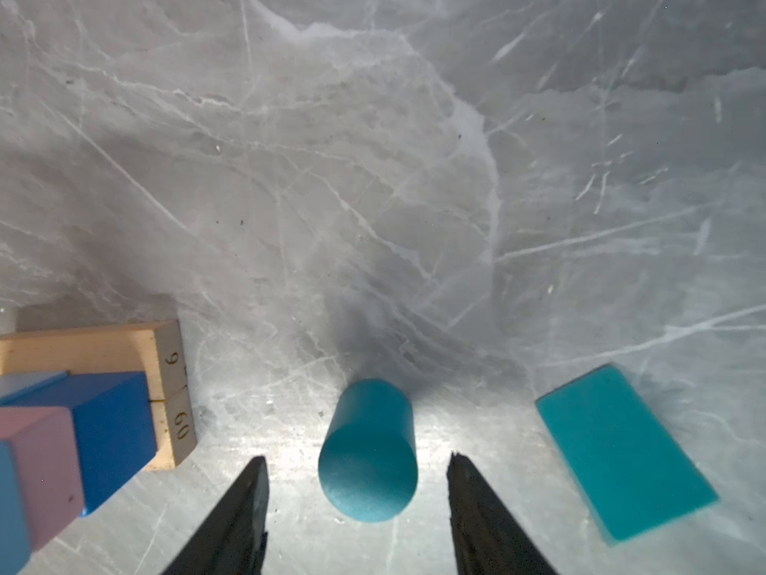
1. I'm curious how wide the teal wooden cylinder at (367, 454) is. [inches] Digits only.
1.1
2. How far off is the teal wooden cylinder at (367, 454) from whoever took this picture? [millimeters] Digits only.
102
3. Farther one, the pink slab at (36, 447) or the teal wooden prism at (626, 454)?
teal wooden prism
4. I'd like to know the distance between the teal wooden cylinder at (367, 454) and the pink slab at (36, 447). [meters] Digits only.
0.084
